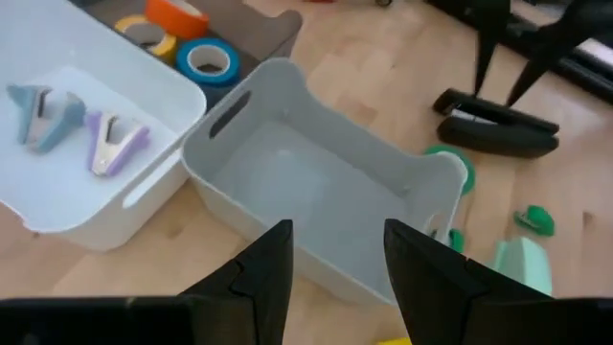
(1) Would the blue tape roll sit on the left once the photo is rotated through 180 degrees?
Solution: No
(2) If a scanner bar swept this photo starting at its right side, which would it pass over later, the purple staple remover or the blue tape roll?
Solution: The purple staple remover
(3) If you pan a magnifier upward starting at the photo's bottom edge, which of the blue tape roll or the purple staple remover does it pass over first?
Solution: The purple staple remover
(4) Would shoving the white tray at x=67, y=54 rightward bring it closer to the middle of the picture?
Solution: Yes
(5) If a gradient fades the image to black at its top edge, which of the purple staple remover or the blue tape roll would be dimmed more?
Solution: The blue tape roll
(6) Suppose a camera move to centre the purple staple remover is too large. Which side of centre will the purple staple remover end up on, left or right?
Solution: Right
